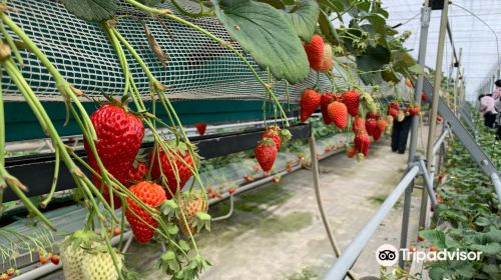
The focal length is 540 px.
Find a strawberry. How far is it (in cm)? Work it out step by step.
Position in the image: (116, 135)
Endpoints: (112, 104), (118, 164)
Span in the image = sqrt((118 - 112)^2 + (164 - 104)^2) = 60 px
Physical span ≈ 4.7 cm
Depth = focal length * physical span / span in the image = 540 * 4.7 / 60 = 42.3 cm
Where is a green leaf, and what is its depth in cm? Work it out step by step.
Position in the image: (372, 62)
Endpoints: (361, 77), (383, 47)
Span in the image = sqrt((383 - 361)^2 + (77 - 47)^2) = 37 px
Physical span ≈ 6.8 cm
Depth = focal length * physical span / span in the image = 540 * 6.8 / 37 = 99.2 cm
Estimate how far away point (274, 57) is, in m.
0.452
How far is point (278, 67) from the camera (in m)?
0.453
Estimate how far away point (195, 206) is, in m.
0.468
